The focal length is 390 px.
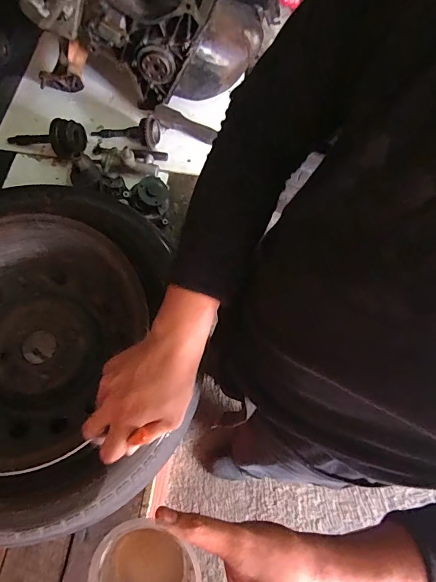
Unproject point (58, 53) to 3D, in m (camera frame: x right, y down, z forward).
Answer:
(-0.388, -0.564, 0.885)

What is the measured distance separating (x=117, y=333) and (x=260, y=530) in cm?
45.9

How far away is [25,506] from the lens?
0.445 m

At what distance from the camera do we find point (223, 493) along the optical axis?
47.62 inches

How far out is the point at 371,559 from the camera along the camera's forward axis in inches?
11.69

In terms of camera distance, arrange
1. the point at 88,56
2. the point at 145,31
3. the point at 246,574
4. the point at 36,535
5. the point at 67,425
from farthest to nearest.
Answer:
the point at 88,56, the point at 145,31, the point at 67,425, the point at 36,535, the point at 246,574

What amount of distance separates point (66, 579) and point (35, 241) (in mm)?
538

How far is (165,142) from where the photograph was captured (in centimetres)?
89.5

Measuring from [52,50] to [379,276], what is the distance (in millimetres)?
976

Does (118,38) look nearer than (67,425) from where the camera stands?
No

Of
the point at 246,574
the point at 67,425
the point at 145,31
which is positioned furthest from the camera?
the point at 145,31

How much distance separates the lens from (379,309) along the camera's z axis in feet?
0.863

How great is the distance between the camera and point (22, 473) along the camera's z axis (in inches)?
17.82

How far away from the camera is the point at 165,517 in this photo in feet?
0.854

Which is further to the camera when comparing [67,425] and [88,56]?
[88,56]

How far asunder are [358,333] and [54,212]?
51.2cm

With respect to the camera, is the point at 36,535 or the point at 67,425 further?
the point at 67,425

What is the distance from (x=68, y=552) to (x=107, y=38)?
94.8 centimetres

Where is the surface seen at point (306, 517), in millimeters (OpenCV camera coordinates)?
(255, 692, 1212)

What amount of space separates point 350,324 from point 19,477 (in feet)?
1.428

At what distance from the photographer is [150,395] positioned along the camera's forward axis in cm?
35.9

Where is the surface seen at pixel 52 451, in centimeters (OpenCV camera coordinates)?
(-21.8, 20.8, 47.0)

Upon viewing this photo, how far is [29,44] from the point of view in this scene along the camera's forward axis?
884 millimetres
